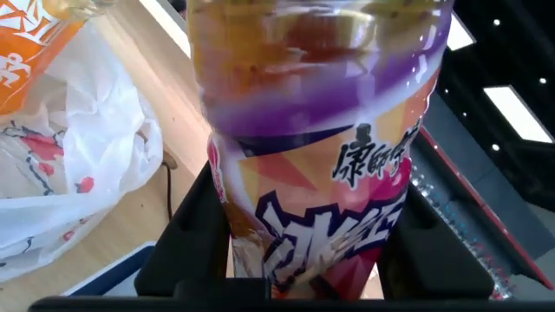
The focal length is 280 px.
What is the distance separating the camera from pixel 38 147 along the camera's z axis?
0.295 m

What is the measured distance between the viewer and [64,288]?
22.3cm

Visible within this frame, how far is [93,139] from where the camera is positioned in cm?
32.3

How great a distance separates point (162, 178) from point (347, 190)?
0.413 m

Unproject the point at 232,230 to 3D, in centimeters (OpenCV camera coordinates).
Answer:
(-1.3, 2.2, 8.9)

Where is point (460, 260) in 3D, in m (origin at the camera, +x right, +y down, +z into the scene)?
(0.046, 0.025, 0.071)

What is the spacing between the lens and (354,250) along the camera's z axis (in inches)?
3.14

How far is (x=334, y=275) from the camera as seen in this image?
0.273 ft

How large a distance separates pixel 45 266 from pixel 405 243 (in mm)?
262

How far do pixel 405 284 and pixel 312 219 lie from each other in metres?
0.030

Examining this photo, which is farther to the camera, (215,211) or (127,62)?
(127,62)

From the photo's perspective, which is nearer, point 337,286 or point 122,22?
point 337,286

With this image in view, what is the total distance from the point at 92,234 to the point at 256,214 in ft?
0.870

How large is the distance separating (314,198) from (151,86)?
0.522m

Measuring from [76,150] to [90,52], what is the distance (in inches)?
4.73

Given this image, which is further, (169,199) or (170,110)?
(170,110)

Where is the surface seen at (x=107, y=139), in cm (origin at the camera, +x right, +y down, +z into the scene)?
(-19.1, -2.1, 32.7)

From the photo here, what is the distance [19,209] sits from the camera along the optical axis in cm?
19.4

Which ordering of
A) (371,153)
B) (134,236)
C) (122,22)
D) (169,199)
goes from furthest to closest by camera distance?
(122,22)
(169,199)
(134,236)
(371,153)

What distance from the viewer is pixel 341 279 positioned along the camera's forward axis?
0.084 metres

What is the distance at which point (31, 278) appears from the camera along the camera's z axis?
0.209 m

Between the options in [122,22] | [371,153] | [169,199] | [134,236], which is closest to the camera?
[371,153]

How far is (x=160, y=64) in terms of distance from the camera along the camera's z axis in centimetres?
50.9
